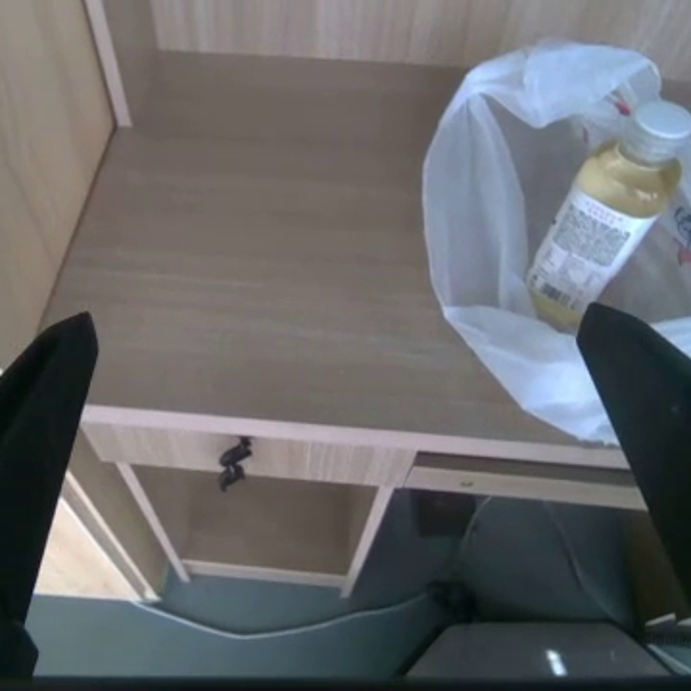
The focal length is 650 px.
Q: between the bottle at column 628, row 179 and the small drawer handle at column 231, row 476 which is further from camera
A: the small drawer handle
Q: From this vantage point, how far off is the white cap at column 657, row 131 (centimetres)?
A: I'd say 38.0 centimetres.
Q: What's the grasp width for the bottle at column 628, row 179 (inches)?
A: It's about 2.2 inches across.
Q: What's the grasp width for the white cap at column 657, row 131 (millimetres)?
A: Probably around 32 millimetres.
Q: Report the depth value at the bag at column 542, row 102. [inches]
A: Looks like 20.4 inches.
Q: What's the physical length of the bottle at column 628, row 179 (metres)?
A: around 0.169 metres
